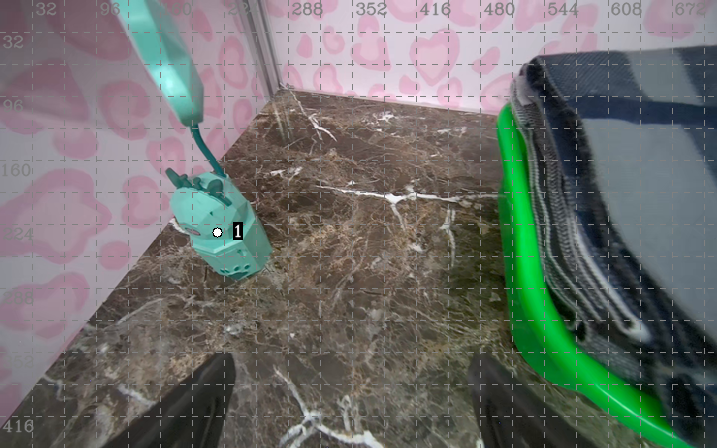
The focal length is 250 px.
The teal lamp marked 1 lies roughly 16.0cm from the fingertips.
